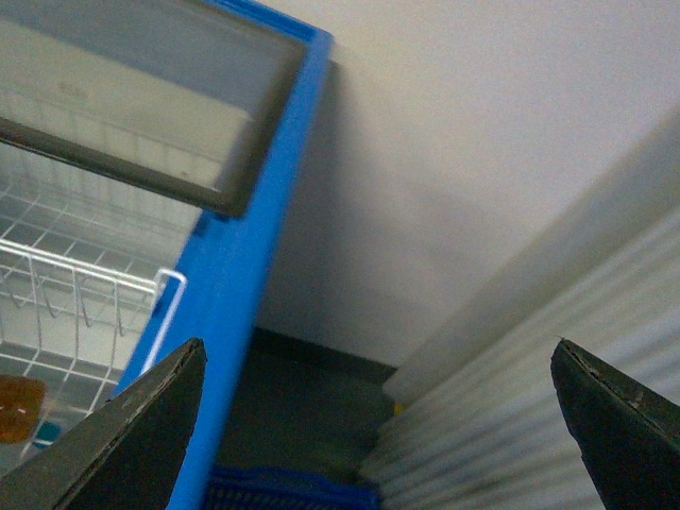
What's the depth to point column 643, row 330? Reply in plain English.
Looking through the camera, point column 643, row 330 is about 47.2 cm away.

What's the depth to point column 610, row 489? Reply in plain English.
The camera sees point column 610, row 489 at a depth of 8.3 cm.

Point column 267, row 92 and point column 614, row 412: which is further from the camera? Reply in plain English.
Comparing how far point column 267, row 92 and point column 614, row 412 are from the camera, the farther is point column 267, row 92.

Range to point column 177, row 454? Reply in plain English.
The camera is separated from point column 177, row 454 by 8.8 cm.

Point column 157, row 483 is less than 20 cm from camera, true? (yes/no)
yes

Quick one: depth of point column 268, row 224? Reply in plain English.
Point column 268, row 224 appears at a camera distance of 30.4 cm.

